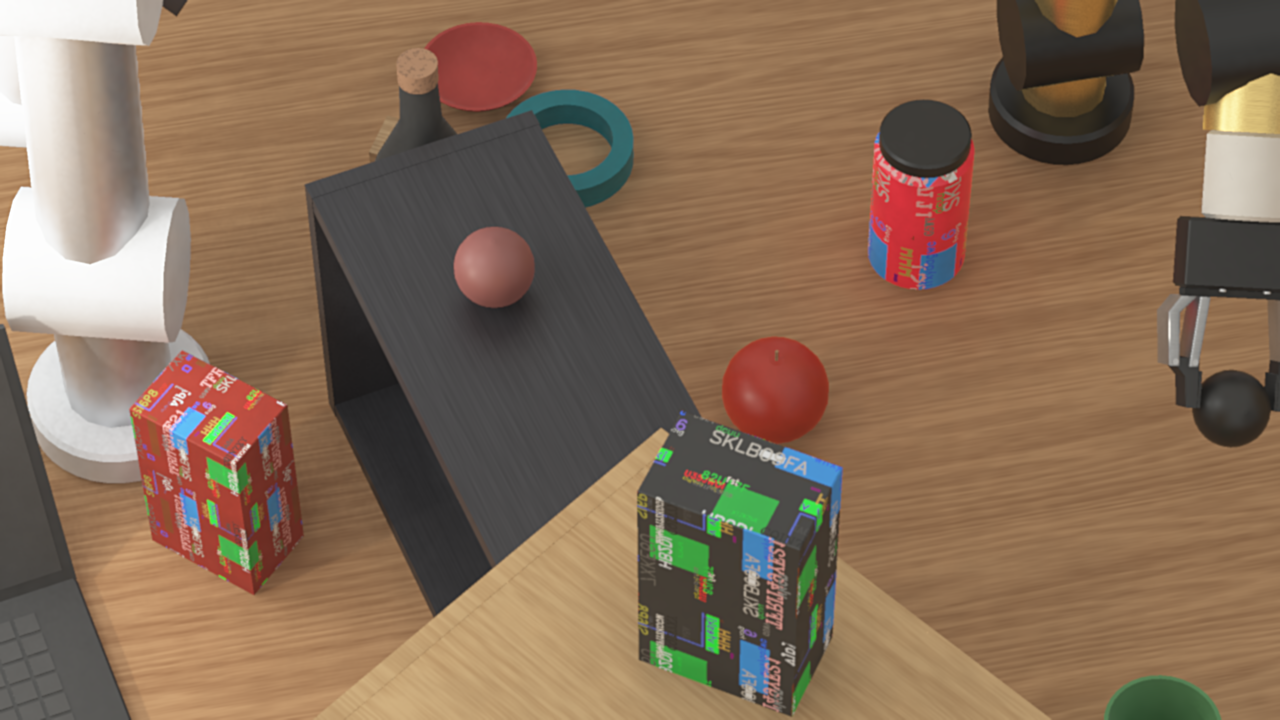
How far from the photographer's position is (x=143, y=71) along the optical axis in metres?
3.30

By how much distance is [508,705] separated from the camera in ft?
7.57

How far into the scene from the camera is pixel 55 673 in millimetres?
2915

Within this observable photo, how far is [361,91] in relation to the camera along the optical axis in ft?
10.77

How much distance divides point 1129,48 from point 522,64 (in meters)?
0.50

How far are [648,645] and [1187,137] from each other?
109.5 cm

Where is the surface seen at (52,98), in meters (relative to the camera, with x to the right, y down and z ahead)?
(-0.412, -0.183, 2.786)

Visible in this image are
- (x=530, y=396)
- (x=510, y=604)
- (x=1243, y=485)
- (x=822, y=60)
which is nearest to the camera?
(x=510, y=604)

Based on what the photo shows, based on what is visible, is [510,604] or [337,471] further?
[337,471]

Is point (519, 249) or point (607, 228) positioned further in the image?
point (607, 228)

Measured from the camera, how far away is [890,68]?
3.30 metres

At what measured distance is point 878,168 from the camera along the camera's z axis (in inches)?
120.63

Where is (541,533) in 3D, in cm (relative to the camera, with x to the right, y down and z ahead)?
(-5.9, 10.4, 238.2)

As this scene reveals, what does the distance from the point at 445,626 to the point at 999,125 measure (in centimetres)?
104.1

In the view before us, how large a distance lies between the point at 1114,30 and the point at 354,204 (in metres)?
0.66

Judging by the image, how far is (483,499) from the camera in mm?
2704

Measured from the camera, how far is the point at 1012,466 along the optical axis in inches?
119.80
